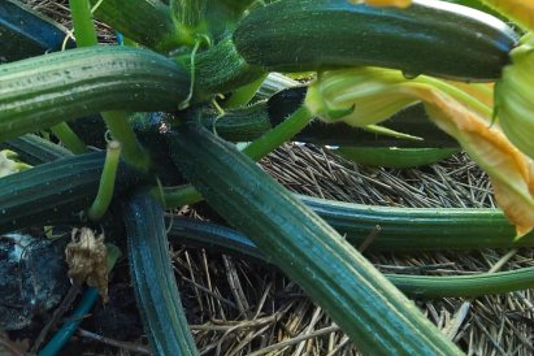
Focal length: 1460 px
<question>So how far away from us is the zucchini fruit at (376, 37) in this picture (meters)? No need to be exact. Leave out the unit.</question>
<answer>0.66</answer>
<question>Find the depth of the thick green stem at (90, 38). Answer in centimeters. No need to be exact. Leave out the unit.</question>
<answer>74</answer>
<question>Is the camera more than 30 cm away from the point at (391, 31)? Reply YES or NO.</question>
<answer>YES</answer>
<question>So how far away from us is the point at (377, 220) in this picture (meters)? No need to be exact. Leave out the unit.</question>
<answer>0.86</answer>
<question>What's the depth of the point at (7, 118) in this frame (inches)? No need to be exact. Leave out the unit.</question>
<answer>24</answer>
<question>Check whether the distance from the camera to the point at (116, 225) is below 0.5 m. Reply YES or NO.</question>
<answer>NO</answer>
